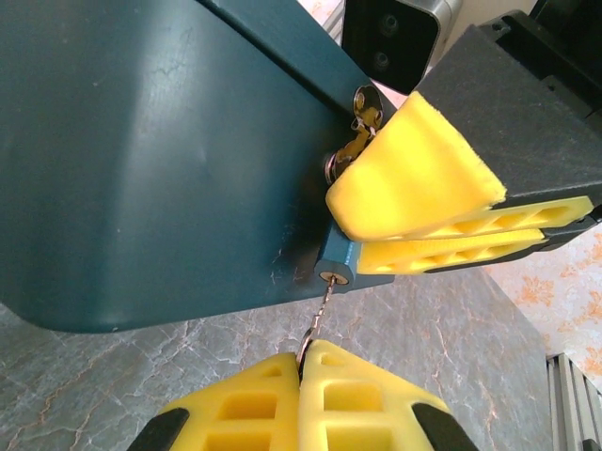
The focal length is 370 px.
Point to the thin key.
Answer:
(306, 340)

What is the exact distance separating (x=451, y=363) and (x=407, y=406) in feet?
1.072

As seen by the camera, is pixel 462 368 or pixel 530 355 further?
pixel 530 355

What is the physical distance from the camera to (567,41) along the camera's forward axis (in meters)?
0.097

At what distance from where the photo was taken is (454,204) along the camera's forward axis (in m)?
0.080

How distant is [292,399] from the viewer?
0.067 meters

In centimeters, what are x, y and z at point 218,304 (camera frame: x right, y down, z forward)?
(-1.8, 1.8, 8.4)

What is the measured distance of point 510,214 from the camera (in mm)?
86

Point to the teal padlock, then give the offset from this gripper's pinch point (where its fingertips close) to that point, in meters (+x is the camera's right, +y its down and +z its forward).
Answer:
(334, 262), offset (0.008, -0.026, -0.002)

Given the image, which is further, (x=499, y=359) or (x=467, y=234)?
(x=499, y=359)

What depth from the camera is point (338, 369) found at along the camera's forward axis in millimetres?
78

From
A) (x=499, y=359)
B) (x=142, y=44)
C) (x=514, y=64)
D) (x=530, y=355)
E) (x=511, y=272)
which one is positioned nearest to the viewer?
(x=142, y=44)

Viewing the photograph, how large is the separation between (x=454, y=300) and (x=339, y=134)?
41.5 centimetres

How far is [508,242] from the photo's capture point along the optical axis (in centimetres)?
10.6

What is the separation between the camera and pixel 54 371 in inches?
5.60

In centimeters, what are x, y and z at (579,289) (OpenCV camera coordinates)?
(45.9, 10.3, 59.3)

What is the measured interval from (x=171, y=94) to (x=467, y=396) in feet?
1.195

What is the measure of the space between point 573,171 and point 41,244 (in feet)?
0.335

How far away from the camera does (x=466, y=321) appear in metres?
0.435
